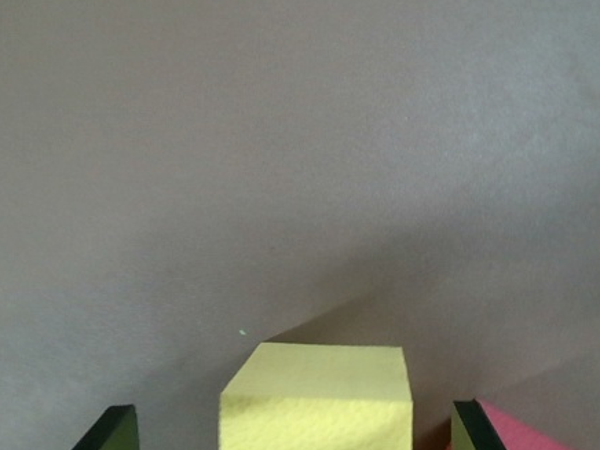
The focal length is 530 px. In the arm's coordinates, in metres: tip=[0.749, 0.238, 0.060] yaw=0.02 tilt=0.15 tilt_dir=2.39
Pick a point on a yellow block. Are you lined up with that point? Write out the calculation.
Yellow block: pixel (317, 442)
Where the gripper would land: (297, 408)
Offset right in the image ≈ 0.006 m
Offset up in the image ≈ -0.011 m
Image right, in the arm's axes = (cos(yaw), sin(yaw)) = (cos(0.02), sin(0.02)) = (1.000, 0.020)
Image up, in the arm's axes = (-sin(yaw), cos(yaw)) = (-0.020, 1.000)
Move = offset right × image right + offset up × image up = 0.006 × (1.000, 0.020) + (-0.011) × (-0.020, 1.000) = (0.006, -0.011) m
Goal = tip + move = (0.749, 0.238) + (0.006, -0.011) = (0.755, 0.227) m
Length of the move = √(0.006² + (-0.011)²) = 0.013 m
Lined up (within 0.02 m)? 0.013 < 0.02, so yes
